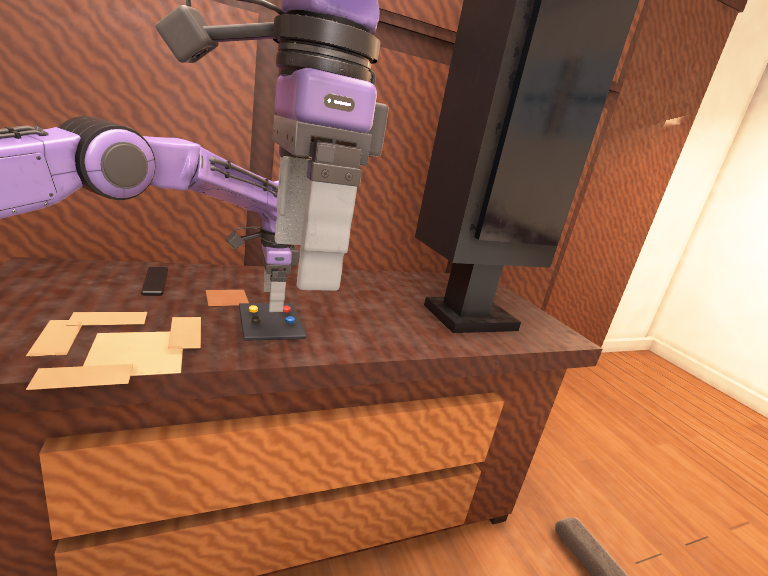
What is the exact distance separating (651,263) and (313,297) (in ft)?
9.323

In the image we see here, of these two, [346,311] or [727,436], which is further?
[727,436]

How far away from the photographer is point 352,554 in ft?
4.299

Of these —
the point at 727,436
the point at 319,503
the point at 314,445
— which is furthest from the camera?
the point at 727,436

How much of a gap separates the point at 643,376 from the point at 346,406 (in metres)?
2.613

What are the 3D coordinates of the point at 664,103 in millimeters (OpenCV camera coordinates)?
(1559, -1026, 2322)

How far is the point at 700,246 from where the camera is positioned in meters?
3.024

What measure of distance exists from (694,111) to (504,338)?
2.252m

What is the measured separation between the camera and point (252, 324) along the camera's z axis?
3.217ft

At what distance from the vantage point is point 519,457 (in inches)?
54.45

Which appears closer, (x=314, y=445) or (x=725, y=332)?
(x=314, y=445)

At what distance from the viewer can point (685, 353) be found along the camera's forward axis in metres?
3.105

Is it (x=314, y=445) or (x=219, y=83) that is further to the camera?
(x=219, y=83)

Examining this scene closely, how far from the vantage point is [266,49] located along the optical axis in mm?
1226

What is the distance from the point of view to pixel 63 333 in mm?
828

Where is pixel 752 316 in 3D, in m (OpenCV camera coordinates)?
(2.411, 0.186, 2.733)

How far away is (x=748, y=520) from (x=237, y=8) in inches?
104.83

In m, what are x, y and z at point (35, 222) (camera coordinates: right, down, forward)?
(-0.969, -0.182, 1.161)

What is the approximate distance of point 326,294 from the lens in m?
1.249

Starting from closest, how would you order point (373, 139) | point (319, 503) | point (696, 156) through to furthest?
point (373, 139), point (319, 503), point (696, 156)

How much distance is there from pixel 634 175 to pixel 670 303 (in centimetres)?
131.0

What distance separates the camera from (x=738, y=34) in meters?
2.503

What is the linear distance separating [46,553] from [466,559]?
1.140 metres
